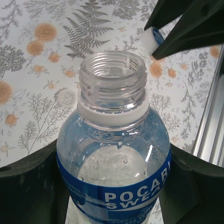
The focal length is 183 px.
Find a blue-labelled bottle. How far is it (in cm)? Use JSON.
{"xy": [113, 158], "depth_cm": 8.3}
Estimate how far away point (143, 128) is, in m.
0.090
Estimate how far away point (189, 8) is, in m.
0.149
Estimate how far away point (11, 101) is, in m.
0.316
